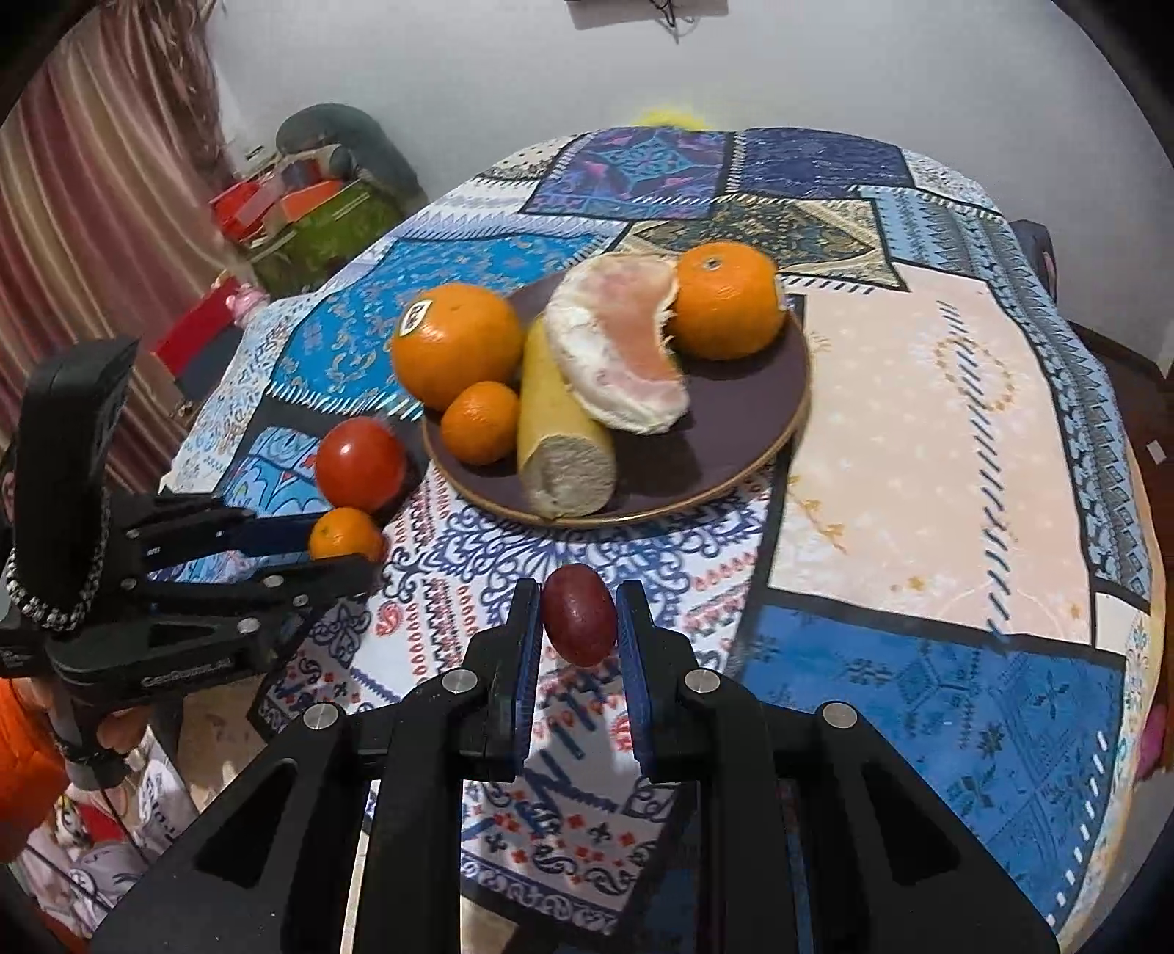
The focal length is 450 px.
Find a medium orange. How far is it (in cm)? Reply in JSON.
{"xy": [727, 300], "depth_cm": 17.7}
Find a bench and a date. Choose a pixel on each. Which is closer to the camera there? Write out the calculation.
Bench: pixel (918, 441), depth ~ 16.0 cm
Date: pixel (578, 615), depth ~ 11.1 cm
Comparison: 11.1 < 16.0
Closer to the camera: date
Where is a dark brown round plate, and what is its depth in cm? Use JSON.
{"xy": [734, 434], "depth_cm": 17.8}
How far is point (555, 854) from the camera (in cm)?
10.8
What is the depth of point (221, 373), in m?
0.798
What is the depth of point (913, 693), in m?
0.110
